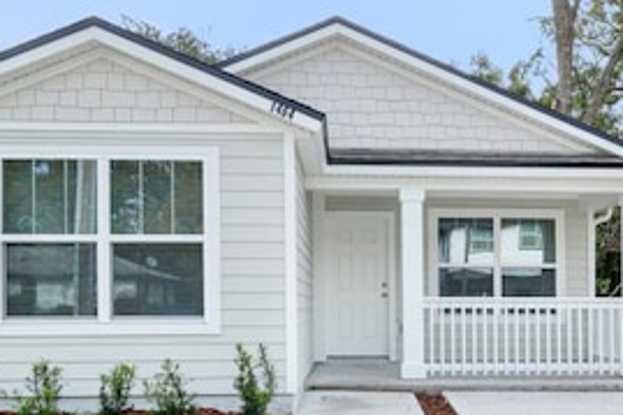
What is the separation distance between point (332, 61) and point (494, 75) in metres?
17.1

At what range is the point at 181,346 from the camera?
769 centimetres

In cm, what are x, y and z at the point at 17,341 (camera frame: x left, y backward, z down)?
(277, -770, 130)

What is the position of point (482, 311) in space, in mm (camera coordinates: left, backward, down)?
(-2257, -10008, 1368)

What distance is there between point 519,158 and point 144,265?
16.4ft

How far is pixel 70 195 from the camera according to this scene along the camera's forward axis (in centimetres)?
784

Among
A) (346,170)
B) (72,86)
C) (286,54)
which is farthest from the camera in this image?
(286,54)

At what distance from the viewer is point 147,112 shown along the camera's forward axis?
788 cm

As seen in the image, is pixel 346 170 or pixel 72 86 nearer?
pixel 72 86

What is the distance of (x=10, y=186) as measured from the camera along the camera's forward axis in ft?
25.8

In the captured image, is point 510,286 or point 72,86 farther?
point 510,286

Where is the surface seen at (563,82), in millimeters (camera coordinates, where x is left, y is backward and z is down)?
(-6578, -20189, -3213)

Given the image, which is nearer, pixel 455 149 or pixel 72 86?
pixel 72 86

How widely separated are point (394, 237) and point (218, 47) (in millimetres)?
17675

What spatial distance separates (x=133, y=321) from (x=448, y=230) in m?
5.39

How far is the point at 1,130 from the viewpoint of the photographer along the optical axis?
7870mm

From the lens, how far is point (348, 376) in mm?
9887

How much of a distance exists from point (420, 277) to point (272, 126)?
2949 millimetres

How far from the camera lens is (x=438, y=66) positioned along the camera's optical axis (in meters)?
11.6

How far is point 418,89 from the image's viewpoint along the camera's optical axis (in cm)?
1176

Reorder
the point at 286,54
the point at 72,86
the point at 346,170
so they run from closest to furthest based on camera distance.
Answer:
the point at 72,86, the point at 346,170, the point at 286,54

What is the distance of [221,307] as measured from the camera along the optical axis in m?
7.72

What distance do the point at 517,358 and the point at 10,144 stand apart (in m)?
6.41
